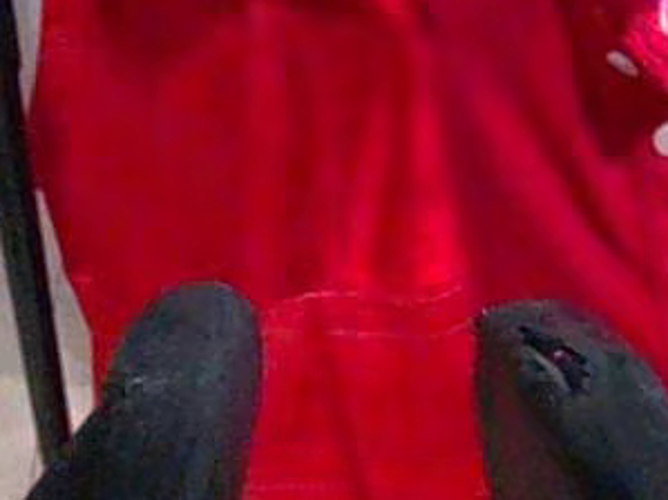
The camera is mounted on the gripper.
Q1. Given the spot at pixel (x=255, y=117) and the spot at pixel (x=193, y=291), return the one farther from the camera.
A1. The spot at pixel (x=255, y=117)

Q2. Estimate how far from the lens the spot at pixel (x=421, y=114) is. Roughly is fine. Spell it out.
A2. Twenty-nine centimetres

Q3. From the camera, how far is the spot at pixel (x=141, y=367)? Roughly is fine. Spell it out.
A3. Eight centimetres

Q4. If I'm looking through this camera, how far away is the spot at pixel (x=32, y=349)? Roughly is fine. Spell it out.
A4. Fifty-two centimetres

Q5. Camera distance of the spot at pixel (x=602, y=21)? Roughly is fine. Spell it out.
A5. Twenty-six centimetres

